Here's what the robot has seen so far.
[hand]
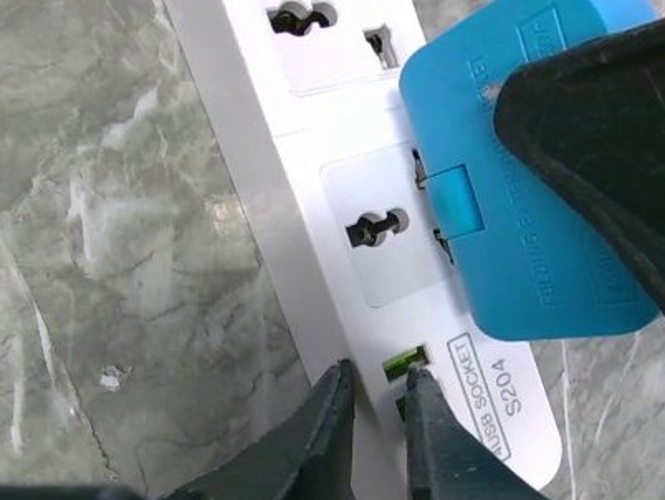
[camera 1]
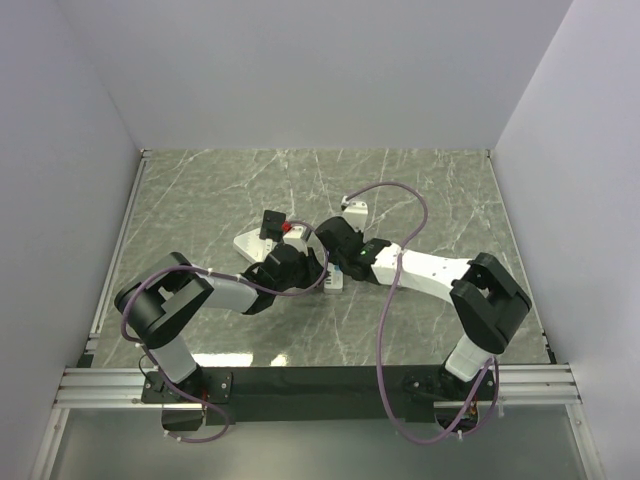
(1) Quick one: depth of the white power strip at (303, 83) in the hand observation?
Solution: 0.147 m
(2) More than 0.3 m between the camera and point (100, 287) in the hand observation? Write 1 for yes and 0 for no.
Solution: 0
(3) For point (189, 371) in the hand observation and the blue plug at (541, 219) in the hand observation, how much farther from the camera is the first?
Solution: 0.036 m
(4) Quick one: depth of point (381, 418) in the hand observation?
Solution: 0.144 m
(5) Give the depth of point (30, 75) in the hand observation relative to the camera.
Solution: 0.154 m
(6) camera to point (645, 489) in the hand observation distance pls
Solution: 0.215 m
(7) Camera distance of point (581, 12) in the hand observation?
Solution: 0.108 m
